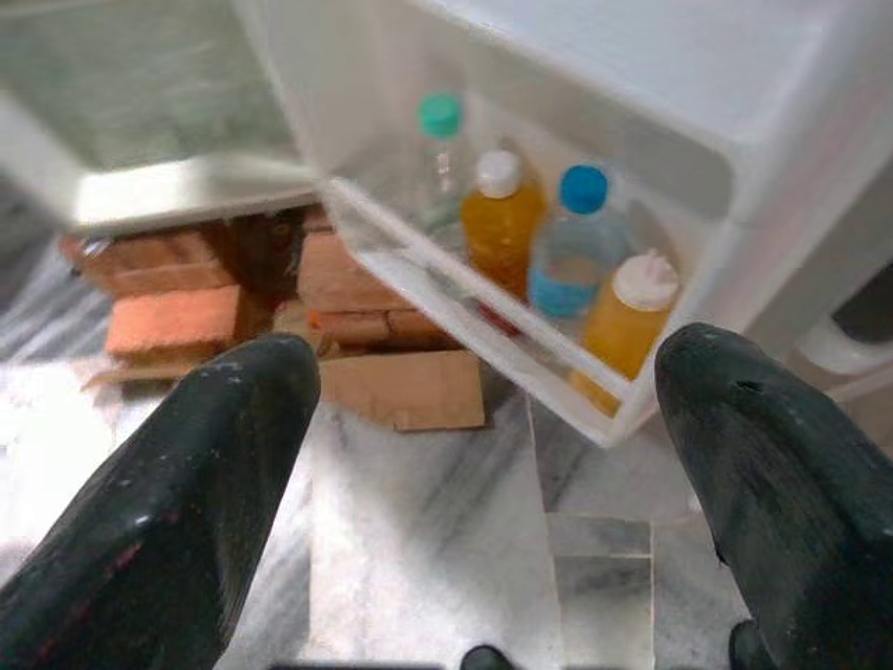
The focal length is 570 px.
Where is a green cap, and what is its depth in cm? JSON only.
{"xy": [438, 112], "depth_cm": 39.5}
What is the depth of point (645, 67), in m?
0.223
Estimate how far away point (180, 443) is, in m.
0.063
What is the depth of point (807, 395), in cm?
6.9
